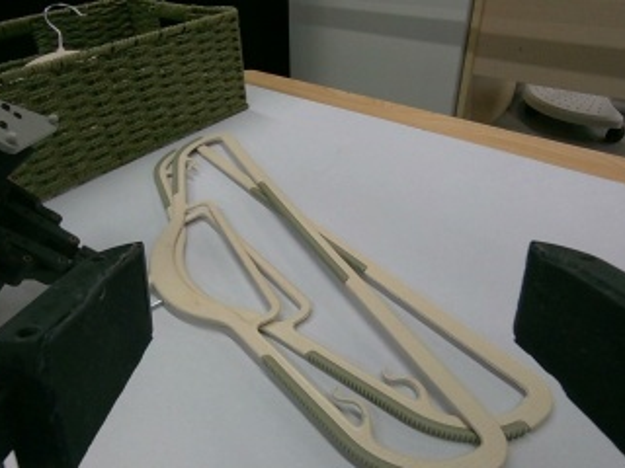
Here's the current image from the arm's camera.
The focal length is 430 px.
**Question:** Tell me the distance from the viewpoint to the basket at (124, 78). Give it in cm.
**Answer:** about 42.0 cm

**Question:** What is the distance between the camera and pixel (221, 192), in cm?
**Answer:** about 40.3 cm

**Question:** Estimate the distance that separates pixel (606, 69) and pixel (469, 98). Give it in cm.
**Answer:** about 40.1 cm

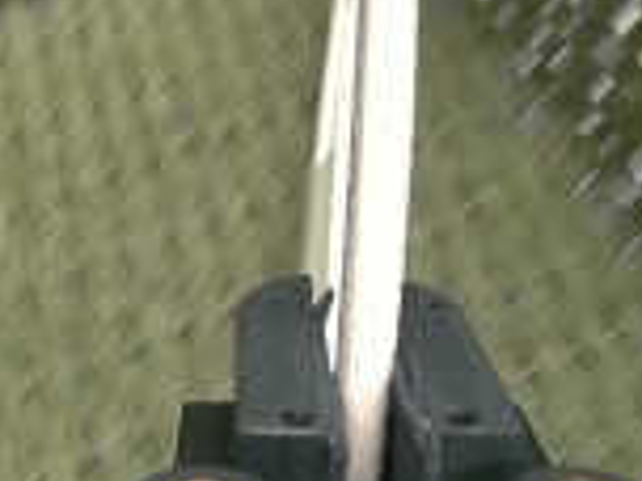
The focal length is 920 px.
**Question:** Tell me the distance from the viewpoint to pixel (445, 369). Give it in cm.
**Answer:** about 8.9 cm

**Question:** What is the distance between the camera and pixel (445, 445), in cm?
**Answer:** about 7.8 cm

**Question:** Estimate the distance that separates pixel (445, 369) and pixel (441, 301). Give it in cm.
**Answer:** about 1.8 cm

